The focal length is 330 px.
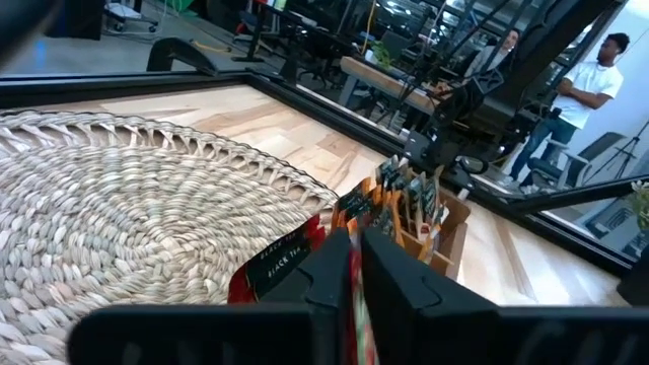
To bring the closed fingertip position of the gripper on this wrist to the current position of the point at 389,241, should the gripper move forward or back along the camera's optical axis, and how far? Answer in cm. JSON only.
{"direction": "back", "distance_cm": 1.8}

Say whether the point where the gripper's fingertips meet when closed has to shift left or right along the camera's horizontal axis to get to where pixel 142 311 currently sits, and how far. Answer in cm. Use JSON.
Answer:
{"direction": "left", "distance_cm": 3.0}

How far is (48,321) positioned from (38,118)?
19.0cm

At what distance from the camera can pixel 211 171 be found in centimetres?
28.8

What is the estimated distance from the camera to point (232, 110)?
0.452 metres

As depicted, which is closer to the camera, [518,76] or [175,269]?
[175,269]

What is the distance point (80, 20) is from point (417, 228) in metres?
3.460

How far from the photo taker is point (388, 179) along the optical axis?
242 millimetres

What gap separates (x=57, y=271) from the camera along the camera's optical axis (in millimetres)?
157

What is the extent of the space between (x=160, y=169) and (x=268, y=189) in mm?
91

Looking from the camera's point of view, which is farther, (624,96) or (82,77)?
(624,96)

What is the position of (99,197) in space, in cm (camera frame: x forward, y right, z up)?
(21.0, -14.6, -0.7)

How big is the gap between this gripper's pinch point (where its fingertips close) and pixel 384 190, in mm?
122

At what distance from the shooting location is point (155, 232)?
0.202 meters

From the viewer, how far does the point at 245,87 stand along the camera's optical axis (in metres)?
0.568

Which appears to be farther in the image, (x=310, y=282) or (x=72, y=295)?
(x=72, y=295)

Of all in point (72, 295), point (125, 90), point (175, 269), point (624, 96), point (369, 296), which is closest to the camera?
point (369, 296)

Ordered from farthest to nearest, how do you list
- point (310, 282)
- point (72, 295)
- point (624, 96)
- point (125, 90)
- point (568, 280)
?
1. point (624, 96)
2. point (568, 280)
3. point (125, 90)
4. point (72, 295)
5. point (310, 282)

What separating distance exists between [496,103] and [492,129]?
3.9 cm

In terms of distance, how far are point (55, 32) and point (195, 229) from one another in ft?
10.909

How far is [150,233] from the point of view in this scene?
0.659ft

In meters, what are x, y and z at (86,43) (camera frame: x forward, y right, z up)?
(2.710, -1.997, 1.189)

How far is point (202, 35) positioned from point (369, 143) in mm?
4226

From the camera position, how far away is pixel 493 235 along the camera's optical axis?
1.461 ft

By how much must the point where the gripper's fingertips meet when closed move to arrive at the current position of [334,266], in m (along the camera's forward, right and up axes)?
(-0.034, -0.008, 0.001)

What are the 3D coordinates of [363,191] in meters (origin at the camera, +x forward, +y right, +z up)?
(0.207, 0.023, -0.003)

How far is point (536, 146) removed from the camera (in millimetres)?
3618
